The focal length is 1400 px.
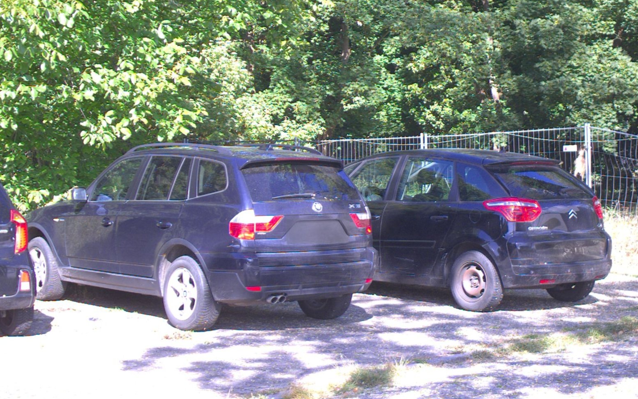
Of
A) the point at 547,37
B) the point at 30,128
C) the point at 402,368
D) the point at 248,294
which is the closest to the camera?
the point at 402,368

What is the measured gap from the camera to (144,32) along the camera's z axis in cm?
2004

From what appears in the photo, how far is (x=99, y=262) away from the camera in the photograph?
1403 cm

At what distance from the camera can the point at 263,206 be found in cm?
1215

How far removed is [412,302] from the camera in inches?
601

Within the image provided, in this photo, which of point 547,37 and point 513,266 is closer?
point 513,266

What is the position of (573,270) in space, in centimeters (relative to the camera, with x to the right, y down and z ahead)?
(257, 72, 1418)

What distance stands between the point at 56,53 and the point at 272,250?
7046mm

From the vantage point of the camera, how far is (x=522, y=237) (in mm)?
14095

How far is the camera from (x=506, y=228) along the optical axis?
46.1 ft

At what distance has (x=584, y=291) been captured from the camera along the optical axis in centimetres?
1523

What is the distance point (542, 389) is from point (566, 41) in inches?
1112

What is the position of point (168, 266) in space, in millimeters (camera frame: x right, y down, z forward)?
(-1404, 623, 13163)

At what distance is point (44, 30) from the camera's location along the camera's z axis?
17731 mm

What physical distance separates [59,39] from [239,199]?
24.9ft

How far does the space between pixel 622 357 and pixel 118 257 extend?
16.3 feet

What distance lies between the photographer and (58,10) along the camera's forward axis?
17.9 metres

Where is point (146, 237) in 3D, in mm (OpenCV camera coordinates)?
(-1618, 354, 13261)

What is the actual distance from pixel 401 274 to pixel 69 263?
349 cm

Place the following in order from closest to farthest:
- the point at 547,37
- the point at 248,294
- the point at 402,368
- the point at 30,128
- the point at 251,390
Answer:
the point at 251,390 < the point at 402,368 < the point at 248,294 < the point at 30,128 < the point at 547,37

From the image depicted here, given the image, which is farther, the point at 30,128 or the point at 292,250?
the point at 30,128

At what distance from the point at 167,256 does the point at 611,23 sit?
90.0ft

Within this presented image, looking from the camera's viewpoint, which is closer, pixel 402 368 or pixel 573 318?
pixel 402 368
